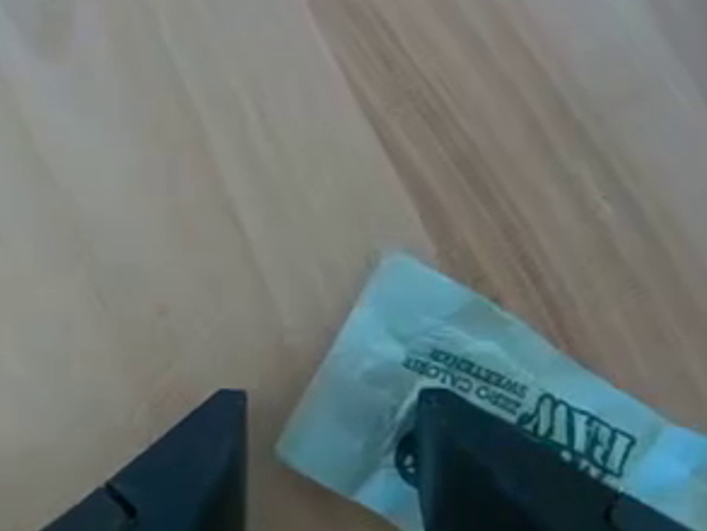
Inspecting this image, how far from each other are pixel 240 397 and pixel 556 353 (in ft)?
0.147

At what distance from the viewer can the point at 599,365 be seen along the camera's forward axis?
11.8 cm

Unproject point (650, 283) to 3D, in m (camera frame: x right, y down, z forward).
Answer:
(0.042, 0.003, 0.121)

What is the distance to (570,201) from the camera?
0.122 m

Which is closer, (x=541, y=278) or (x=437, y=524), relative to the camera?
(x=437, y=524)

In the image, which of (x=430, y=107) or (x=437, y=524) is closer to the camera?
(x=437, y=524)

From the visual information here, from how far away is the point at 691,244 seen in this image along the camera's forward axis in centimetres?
12.3

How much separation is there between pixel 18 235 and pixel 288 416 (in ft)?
0.156

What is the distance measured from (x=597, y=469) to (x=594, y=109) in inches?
2.09

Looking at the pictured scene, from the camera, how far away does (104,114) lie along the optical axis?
0.375 feet

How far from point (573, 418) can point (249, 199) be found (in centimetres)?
5.5

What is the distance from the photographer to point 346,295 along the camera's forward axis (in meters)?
0.114

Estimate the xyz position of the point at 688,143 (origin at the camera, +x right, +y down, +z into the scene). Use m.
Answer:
(0.049, -0.018, 0.126)

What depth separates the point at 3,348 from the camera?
10.6cm

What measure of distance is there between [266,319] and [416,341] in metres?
0.021

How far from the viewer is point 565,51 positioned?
126 millimetres

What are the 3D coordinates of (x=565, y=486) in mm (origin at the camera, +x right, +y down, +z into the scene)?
(20, 21, 78)

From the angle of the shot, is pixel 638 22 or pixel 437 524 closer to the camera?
pixel 437 524

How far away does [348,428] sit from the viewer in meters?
0.108

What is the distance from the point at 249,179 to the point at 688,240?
0.214 feet

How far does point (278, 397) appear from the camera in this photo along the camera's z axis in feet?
0.361
